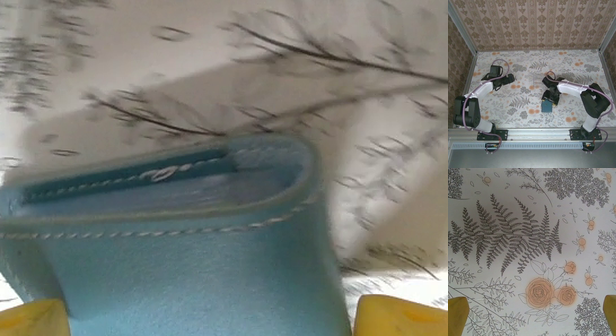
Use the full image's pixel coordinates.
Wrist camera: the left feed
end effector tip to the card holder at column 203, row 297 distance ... 7 mm.
